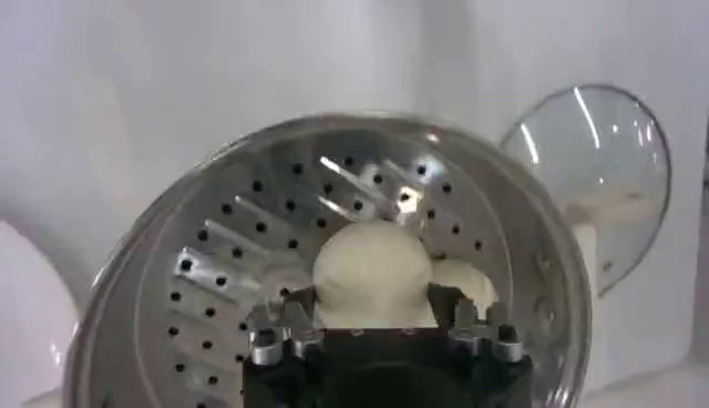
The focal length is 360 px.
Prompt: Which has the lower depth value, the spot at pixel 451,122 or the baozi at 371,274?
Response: baozi at 371,274

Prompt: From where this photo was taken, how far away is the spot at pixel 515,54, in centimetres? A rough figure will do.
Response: 42

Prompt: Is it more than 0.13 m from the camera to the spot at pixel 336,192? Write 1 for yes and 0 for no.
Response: 1

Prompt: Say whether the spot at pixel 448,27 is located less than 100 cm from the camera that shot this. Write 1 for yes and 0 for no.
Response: 1

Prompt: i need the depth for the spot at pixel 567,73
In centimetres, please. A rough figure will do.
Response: 44

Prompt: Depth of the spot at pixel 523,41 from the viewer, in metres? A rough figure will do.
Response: 0.42

